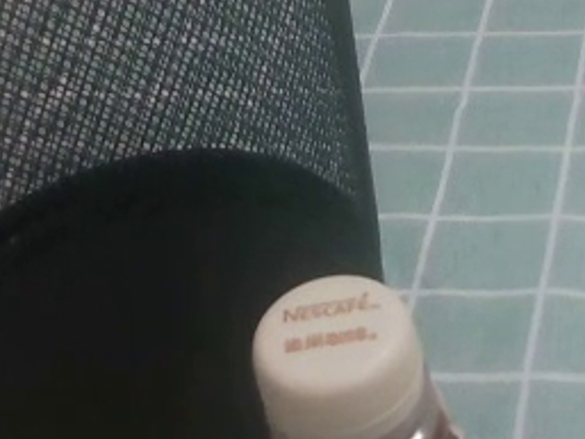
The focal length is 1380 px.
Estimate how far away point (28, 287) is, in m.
0.401
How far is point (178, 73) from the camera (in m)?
0.382
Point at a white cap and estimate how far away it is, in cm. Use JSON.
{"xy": [335, 344], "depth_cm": 30.8}
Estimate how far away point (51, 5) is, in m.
0.353
